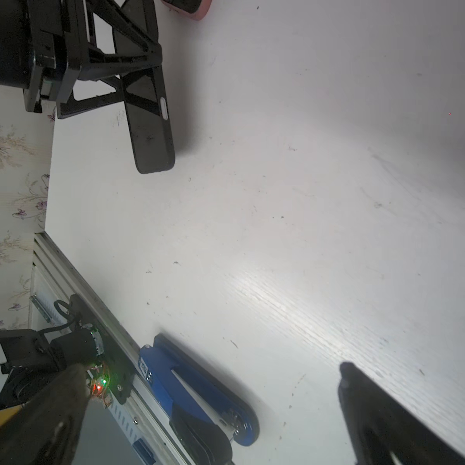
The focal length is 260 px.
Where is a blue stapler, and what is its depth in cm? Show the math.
Location: (178, 378)
Edge pixels: (149, 345), (230, 444)
Apparent size = √((230 − 149)² + (444 − 345)²) = 128 px
Actual size ≈ 13.7 cm
Distance = focal length × actual size / apparent size = 260 × 13.7 / 128 = 27.8 cm
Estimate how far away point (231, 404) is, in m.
0.267
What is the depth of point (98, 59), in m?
0.191
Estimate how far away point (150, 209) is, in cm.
34.1
